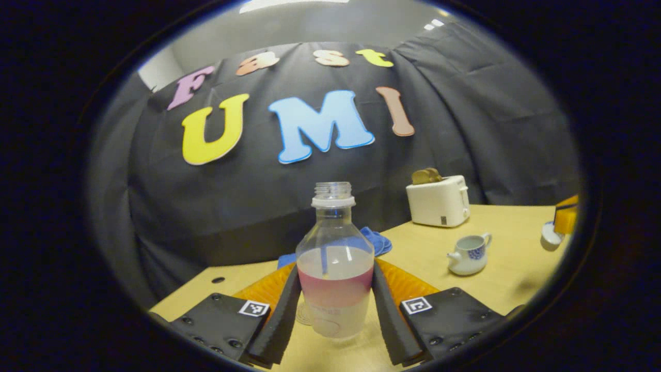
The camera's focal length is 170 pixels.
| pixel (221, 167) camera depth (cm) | 50 |
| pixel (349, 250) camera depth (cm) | 10 |
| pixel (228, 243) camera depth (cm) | 49 |
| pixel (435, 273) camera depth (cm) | 25 |
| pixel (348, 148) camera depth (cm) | 59 |
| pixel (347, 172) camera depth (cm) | 59 |
